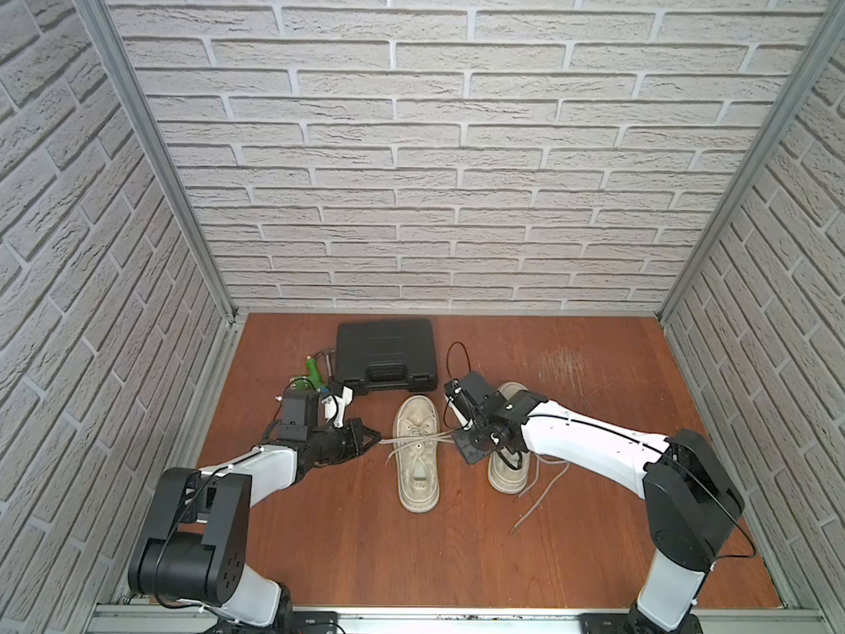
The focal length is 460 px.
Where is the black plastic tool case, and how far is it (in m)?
(397, 351), 1.078 m
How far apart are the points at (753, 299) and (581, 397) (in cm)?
39.6
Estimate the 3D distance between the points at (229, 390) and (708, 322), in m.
1.15
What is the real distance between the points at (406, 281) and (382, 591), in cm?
72.5
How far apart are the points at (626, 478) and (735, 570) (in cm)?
51.2
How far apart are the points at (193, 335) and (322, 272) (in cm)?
34.3
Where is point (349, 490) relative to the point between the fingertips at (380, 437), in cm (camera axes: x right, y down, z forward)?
-6.1, 10.7, 0.1
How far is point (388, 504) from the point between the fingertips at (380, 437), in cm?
13.1
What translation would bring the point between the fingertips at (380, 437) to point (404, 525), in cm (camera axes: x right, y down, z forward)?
5.0, 16.1, -4.1
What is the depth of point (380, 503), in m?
0.90
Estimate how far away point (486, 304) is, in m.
1.26
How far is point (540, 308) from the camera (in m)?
1.27
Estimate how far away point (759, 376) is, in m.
0.92
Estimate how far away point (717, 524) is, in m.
0.49
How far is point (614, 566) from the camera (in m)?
0.84
